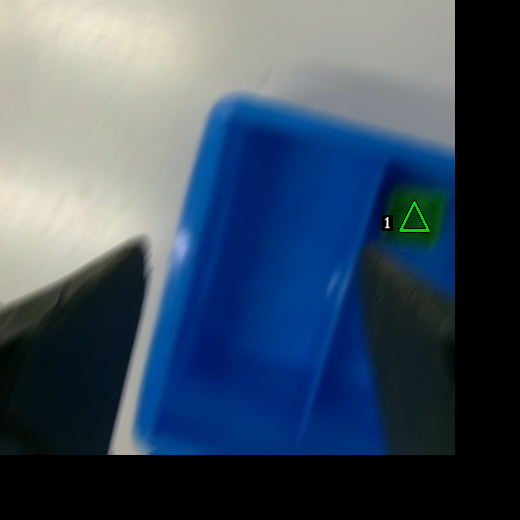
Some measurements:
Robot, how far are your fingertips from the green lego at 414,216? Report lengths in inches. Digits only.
7.4
